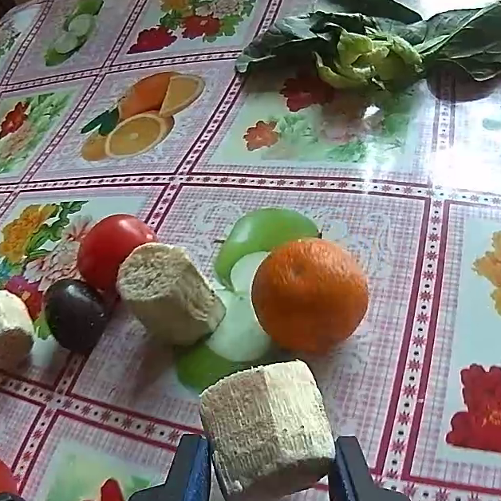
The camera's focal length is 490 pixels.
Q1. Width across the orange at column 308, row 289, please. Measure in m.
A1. 0.036 m

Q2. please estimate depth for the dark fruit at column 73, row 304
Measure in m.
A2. 0.173 m

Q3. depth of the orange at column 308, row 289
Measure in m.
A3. 0.143 m

